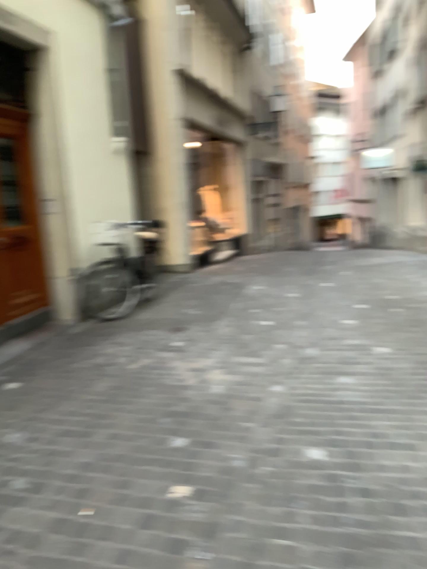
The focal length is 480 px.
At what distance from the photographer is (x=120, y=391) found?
3.45m

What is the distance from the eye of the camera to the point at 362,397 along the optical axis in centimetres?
316

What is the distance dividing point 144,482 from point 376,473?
1131 mm

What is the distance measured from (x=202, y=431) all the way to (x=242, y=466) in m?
0.43

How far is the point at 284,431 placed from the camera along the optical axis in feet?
9.20

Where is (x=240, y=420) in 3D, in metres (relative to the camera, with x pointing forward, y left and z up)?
(2.97, -0.16, -0.85)

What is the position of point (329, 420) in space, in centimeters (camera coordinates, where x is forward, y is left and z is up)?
(289, -69, -83)

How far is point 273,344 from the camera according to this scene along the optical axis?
4.39 metres

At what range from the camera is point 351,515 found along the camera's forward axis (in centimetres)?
206

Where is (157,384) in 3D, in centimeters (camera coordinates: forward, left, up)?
(356, 42, -76)

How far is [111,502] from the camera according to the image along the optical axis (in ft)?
7.31

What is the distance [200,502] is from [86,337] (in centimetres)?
287

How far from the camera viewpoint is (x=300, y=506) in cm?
214

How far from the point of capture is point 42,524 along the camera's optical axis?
82.4 inches

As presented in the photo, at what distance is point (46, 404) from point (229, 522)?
1.71 meters

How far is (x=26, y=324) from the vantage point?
16.3 feet

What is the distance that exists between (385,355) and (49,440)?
2.63 metres
